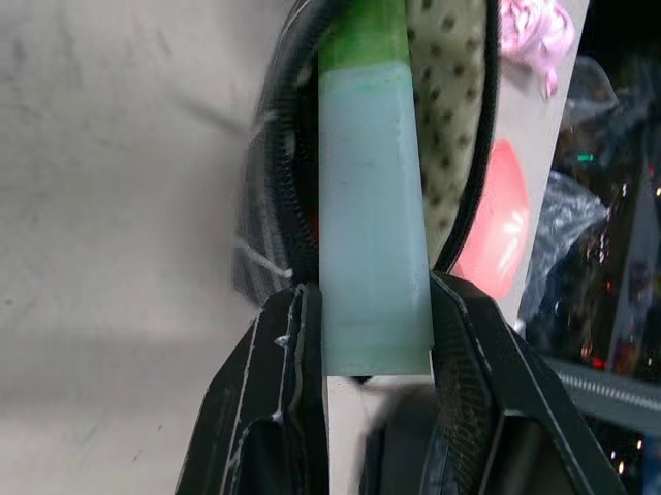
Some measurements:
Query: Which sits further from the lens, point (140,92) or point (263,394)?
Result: Point (140,92) is the more distant one.
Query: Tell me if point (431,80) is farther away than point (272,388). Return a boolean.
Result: True
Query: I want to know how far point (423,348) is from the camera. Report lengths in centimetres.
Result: Roughly 8.6 cm.
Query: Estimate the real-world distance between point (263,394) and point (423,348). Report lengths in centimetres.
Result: Best guess: 3.9 cm.
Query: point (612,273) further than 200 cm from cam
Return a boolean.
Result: False
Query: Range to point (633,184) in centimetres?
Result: Looks like 91.4 cm.
